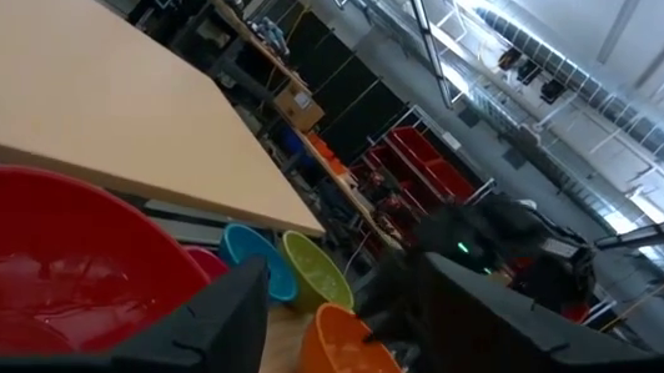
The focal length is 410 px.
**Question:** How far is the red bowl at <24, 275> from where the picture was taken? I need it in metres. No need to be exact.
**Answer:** 0.3

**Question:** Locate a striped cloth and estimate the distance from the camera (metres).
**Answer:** Striped cloth not found.

